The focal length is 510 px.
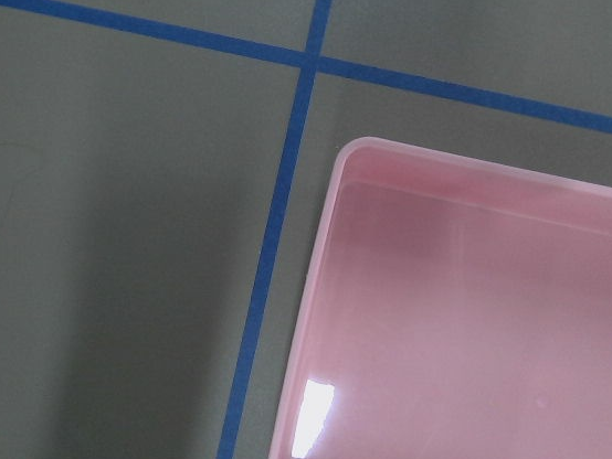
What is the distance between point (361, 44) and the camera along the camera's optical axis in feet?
1.040

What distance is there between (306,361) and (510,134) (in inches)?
7.47

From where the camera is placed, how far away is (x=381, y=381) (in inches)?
12.57

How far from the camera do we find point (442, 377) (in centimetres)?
31.9

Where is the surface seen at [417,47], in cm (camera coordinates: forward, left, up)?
(31.7, -6.9, 11.3)

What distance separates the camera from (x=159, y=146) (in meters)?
0.318

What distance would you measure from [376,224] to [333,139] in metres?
0.059

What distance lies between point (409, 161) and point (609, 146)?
0.166 meters

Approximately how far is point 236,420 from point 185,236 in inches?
4.78

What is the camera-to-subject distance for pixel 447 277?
0.318m

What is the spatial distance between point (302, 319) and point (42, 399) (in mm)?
205

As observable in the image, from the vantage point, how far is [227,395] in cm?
32.3

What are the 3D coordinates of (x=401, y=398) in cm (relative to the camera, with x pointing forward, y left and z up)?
(32.0, -5.9, -10.5)

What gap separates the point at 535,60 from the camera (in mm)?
318

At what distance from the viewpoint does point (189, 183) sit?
319mm

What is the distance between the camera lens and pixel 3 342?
321mm

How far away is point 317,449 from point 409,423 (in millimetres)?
59

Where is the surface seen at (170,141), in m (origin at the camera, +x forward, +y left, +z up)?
(0.318, 0.085, 0.055)
